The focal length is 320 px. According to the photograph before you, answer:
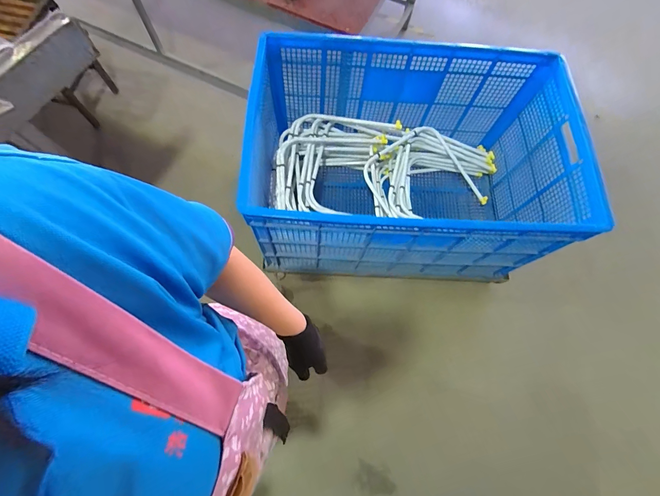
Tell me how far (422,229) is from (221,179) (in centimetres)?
103.0

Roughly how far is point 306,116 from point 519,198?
3.119 feet

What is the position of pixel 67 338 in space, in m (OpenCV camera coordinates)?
(-0.128, 0.044, 0.156)

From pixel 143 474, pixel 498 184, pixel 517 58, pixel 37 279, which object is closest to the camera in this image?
pixel 37 279

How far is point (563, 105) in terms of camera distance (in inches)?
43.77

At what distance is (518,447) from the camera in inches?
61.98

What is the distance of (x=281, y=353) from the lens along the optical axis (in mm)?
695

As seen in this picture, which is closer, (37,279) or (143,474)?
(37,279)

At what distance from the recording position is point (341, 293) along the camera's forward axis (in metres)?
1.445

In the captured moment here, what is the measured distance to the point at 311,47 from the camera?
111.8cm

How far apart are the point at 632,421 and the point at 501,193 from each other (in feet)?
4.147

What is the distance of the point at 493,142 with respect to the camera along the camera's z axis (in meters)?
1.501

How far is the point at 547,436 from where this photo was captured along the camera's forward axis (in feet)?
5.213

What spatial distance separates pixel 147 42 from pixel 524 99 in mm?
2403

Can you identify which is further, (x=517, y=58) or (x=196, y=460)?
(x=517, y=58)

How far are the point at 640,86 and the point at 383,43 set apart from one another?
6.288ft

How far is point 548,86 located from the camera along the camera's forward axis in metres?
1.173

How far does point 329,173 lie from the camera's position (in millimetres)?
1568

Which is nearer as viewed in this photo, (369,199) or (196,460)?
(196,460)

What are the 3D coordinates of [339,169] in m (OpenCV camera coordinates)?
(0.047, -0.384, 1.569)

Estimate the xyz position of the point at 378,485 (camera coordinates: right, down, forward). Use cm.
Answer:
(18.3, 89.4, 120.6)

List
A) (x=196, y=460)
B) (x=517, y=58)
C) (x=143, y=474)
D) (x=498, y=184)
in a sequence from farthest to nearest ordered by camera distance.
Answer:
(x=498, y=184) > (x=517, y=58) > (x=196, y=460) > (x=143, y=474)

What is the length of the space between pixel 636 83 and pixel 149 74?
2964 millimetres
